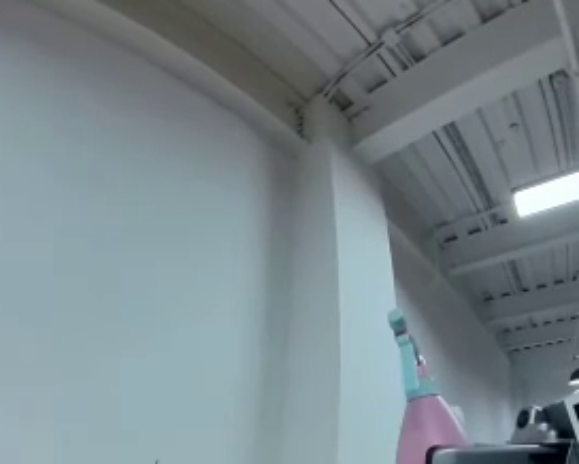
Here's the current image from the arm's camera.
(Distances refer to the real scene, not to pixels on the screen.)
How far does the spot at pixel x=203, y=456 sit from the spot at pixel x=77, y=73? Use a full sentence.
The distance from the spot at pixel x=77, y=73 to the spot at pixel x=203, y=456 is 205.5cm.

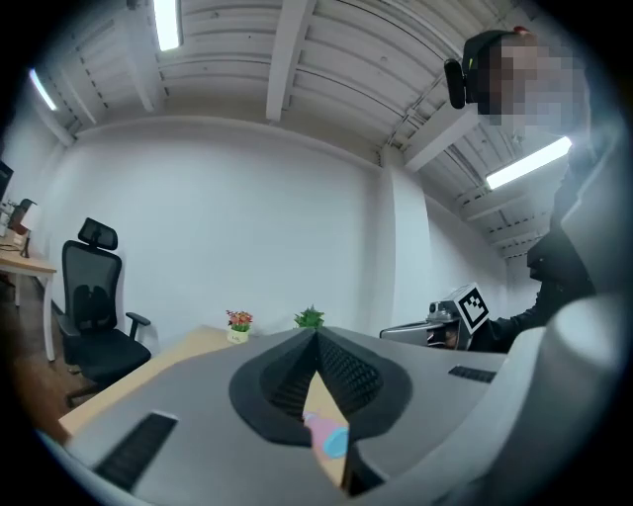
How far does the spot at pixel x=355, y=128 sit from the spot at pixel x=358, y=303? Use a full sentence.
The distance from the spot at pixel x=358, y=303 to the spot at pixel x=355, y=128 is 281.6cm.

